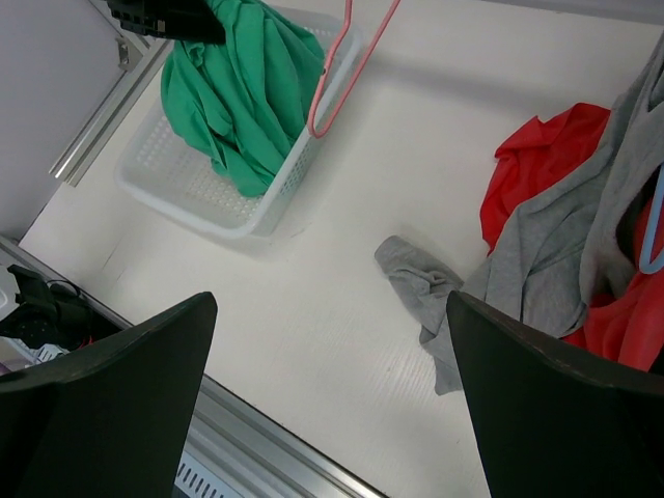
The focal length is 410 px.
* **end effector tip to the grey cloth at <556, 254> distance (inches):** 14.5
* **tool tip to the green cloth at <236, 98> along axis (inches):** 14.5
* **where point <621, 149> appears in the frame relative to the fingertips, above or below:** above
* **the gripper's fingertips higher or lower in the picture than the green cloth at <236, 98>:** lower
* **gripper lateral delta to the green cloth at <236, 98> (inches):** 4.5 left
